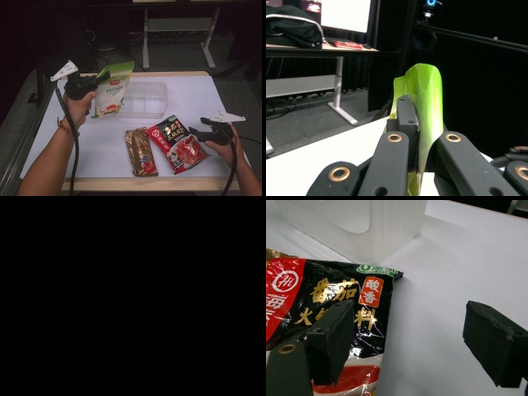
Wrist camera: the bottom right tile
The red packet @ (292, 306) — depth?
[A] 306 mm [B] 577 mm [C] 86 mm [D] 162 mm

[D] 162 mm

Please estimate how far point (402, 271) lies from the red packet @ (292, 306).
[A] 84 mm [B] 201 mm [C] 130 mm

[C] 130 mm

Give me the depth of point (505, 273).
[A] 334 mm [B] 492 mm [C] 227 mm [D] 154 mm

[C] 227 mm

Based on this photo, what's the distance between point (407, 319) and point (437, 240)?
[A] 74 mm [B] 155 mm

[B] 155 mm

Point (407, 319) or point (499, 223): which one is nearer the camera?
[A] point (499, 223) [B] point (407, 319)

[B] point (407, 319)

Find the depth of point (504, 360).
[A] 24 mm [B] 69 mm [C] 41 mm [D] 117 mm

[B] 69 mm

